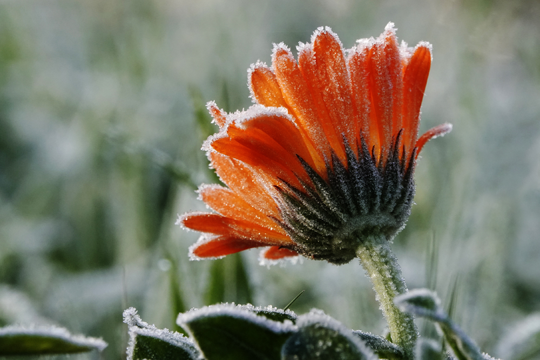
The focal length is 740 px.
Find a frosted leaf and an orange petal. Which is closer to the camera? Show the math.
Frosted leaf: pixel (421, 304), depth ≈ 9.5 cm
Orange petal: pixel (386, 86), depth ≈ 11.8 cm
Depths: 9.5 < 11.8
Answer: frosted leaf
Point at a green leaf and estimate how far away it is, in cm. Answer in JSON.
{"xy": [274, 313], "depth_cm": 10.7}
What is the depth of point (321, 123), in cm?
11.7
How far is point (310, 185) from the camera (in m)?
0.120
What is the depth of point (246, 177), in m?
0.125
